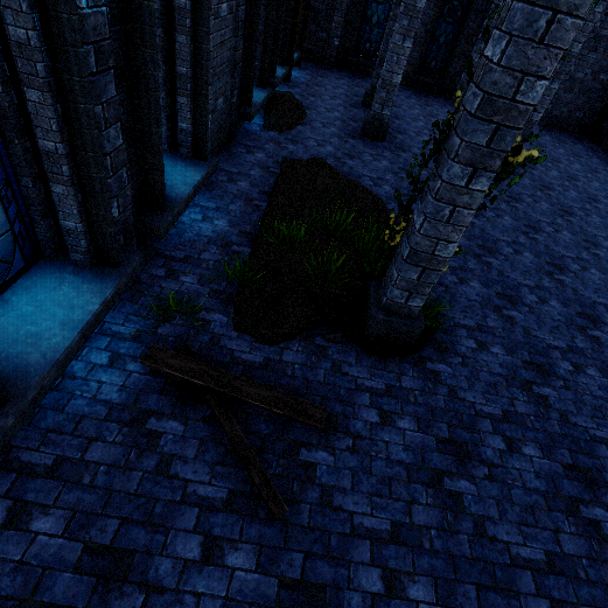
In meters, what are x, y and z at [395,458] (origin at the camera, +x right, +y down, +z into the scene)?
(0.95, 1.59, 3.89)

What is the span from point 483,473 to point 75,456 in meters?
3.97

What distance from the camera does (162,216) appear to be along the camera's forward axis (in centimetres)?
504

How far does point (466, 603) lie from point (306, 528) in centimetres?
143

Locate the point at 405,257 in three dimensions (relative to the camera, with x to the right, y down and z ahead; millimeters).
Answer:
(1153, -531, 4147)

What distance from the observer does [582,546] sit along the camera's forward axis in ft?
11.8

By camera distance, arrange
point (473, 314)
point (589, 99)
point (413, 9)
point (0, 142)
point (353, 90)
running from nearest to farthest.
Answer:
point (0, 142) → point (473, 314) → point (413, 9) → point (353, 90) → point (589, 99)

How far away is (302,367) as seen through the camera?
449cm

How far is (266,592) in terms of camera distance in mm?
2938

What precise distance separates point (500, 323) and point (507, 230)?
3.44 m

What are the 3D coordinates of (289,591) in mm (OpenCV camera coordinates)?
(-99, 2216, 2967)

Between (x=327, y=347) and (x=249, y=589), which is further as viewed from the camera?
(x=327, y=347)

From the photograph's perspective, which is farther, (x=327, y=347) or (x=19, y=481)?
(x=327, y=347)

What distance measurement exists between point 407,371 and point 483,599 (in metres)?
2.27

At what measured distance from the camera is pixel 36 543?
291cm

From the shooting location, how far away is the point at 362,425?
4.08 meters

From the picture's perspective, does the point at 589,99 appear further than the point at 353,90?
Yes

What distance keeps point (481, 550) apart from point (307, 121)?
10534mm

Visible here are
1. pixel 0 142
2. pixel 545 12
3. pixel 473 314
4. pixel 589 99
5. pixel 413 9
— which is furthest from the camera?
pixel 589 99

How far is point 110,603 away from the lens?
9.00 ft

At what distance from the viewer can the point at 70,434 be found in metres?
3.49

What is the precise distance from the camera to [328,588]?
3.02 meters

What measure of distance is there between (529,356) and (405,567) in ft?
11.7
